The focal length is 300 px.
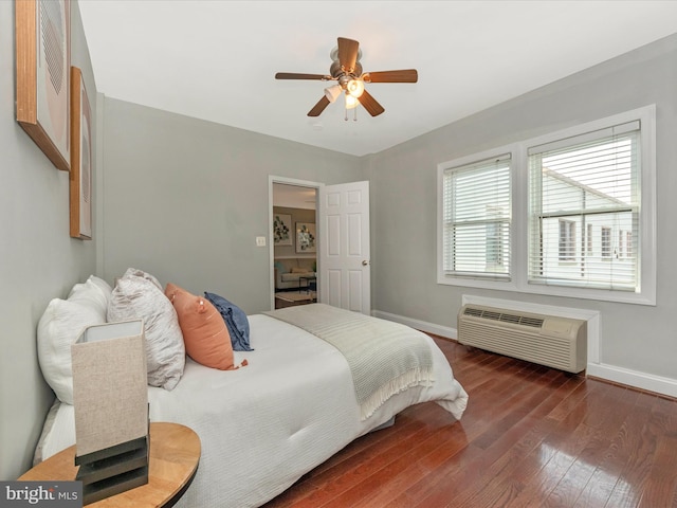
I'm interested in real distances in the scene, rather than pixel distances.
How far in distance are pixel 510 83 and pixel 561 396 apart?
273 cm

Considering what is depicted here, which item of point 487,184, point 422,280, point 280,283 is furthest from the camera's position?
point 280,283

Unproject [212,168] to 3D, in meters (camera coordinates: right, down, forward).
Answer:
(-1.48, -1.00, 3.50)

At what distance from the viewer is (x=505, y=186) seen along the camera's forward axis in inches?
126

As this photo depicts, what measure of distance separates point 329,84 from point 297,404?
8.67 feet

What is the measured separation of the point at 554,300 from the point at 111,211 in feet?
14.3

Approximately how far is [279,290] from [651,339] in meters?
6.84

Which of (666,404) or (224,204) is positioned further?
(224,204)

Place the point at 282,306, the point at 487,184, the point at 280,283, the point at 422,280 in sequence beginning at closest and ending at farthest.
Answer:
the point at 487,184
the point at 422,280
the point at 282,306
the point at 280,283

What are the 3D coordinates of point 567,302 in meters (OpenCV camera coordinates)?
(2.10, 0.44, 2.75)

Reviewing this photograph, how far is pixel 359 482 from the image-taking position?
1.47 m

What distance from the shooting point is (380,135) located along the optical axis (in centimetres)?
403

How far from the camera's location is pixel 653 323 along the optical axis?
2.30 metres

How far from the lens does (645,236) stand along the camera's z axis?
2305 mm

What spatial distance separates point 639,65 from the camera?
2.33 meters

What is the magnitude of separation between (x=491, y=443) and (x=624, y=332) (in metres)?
1.67

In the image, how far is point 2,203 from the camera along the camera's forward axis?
2.42 ft

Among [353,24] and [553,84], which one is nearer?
[353,24]

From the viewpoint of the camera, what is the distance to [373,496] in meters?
1.38

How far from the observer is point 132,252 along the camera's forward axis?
3047 millimetres

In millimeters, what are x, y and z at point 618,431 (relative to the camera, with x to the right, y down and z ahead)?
(1723, 1091, 1842)

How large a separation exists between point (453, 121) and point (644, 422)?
3.21 m

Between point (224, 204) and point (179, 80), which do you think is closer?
point (179, 80)
